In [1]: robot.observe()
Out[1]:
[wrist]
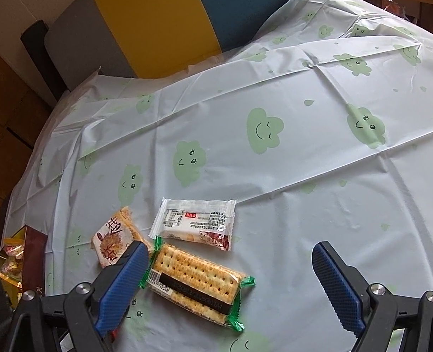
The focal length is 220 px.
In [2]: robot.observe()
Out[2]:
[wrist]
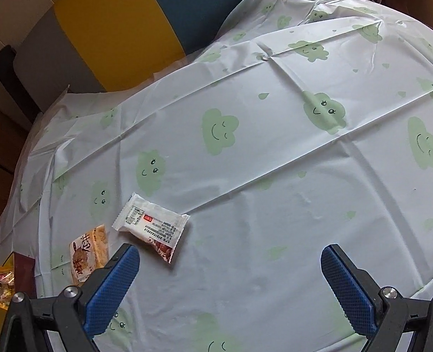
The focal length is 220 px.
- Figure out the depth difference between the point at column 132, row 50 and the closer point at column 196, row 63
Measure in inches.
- approx. 14.7 inches
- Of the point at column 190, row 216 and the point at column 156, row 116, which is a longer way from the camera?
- the point at column 156, row 116
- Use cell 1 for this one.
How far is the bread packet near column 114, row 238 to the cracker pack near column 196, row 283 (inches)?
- approx. 4.3 inches
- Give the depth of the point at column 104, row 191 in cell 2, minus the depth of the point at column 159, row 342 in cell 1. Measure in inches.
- 4.6 inches
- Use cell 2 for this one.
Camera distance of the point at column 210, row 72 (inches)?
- approx. 12.2 inches
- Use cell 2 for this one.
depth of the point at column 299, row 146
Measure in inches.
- approx. 8.1 inches
